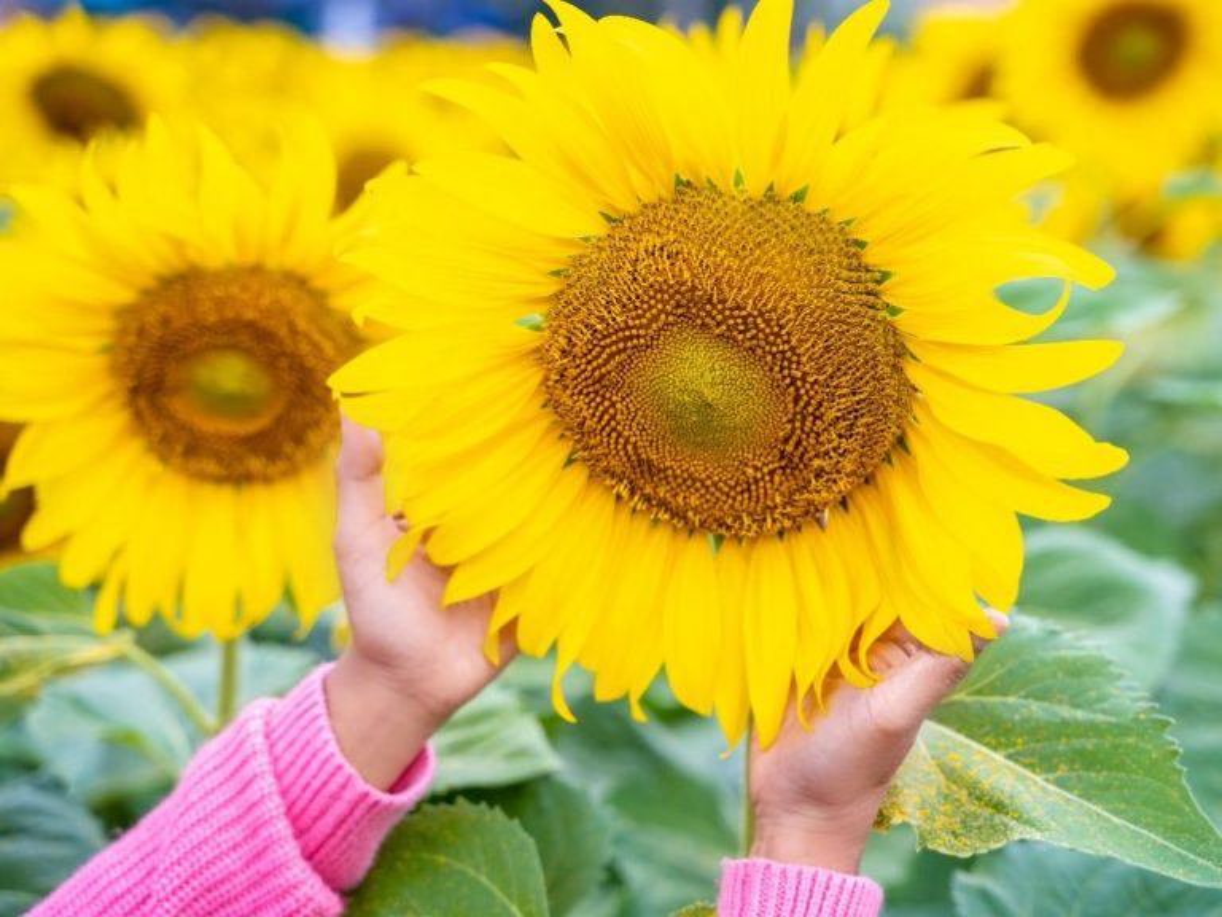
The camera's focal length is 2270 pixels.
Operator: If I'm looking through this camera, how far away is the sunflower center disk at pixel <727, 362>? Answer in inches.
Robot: 36.8 inches
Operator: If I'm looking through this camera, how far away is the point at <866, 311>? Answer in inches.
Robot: 35.1 inches
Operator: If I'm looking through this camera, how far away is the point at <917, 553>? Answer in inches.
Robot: 35.2 inches
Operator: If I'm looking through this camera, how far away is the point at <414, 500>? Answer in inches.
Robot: 37.1 inches
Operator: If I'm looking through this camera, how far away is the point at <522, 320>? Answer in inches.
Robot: 37.5 inches
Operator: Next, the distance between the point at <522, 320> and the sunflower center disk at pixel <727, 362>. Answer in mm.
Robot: 89 millimetres
